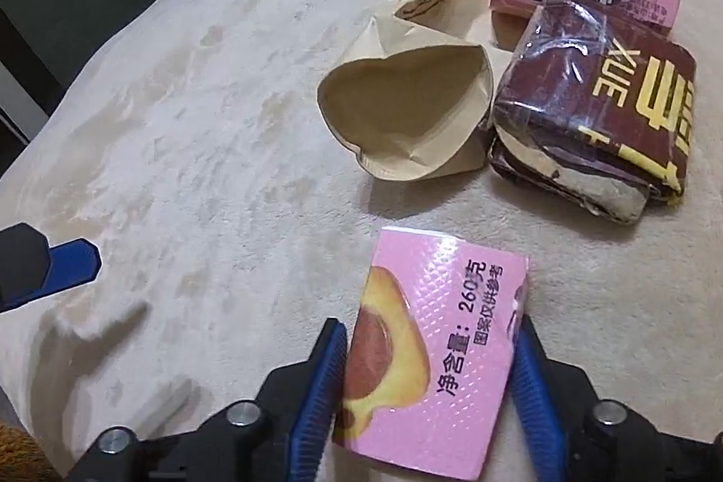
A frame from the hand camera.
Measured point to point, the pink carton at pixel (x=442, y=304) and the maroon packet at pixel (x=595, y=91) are 7 centimeters apart.
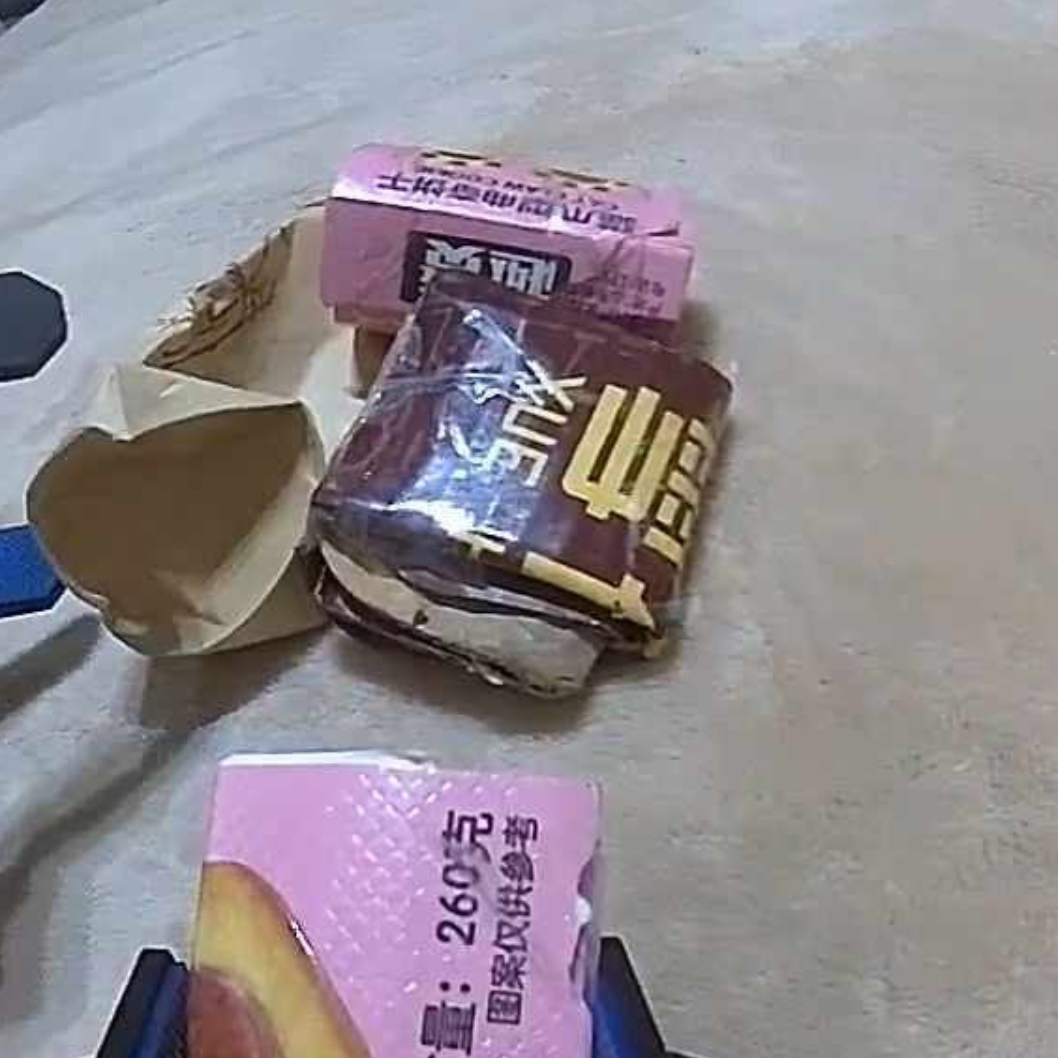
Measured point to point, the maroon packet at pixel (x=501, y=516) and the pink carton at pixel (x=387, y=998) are 8 centimeters apart.
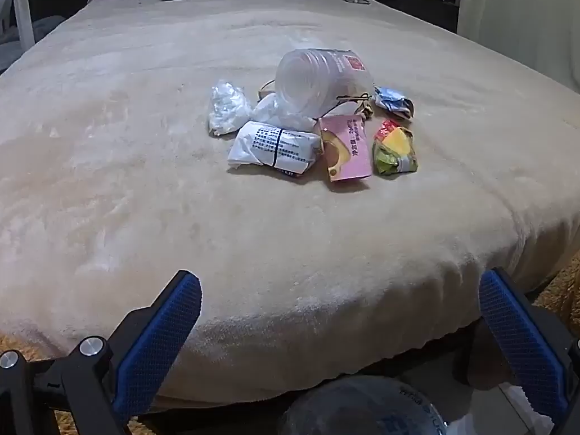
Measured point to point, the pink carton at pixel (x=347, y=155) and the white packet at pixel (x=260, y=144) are 8 centimeters apart.
